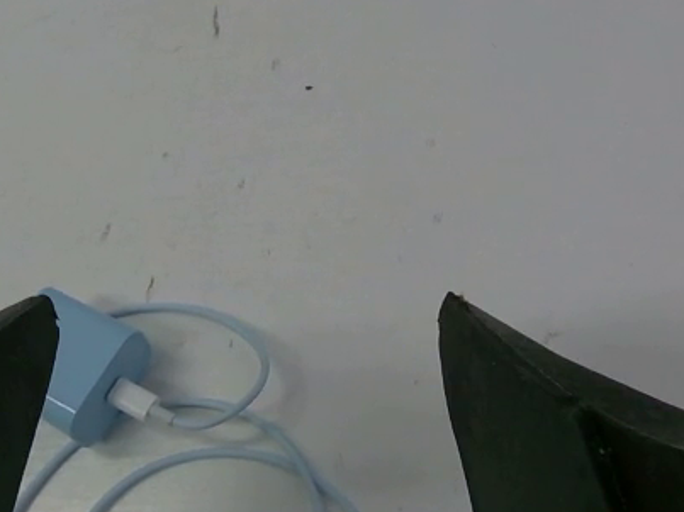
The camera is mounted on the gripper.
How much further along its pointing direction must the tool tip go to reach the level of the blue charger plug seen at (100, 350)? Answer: 3.2 cm
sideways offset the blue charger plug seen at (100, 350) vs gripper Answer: left: 5.1 cm
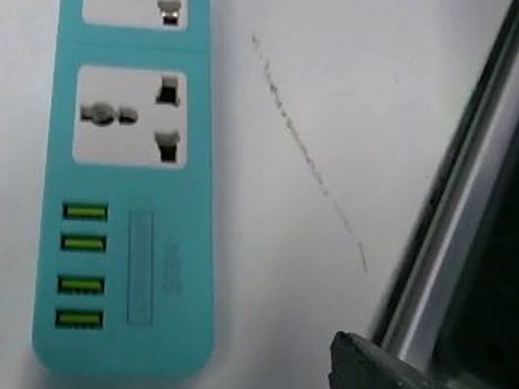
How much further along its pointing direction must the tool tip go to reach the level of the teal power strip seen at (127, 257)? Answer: 3.2 cm
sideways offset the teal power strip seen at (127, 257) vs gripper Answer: left: 0.7 cm
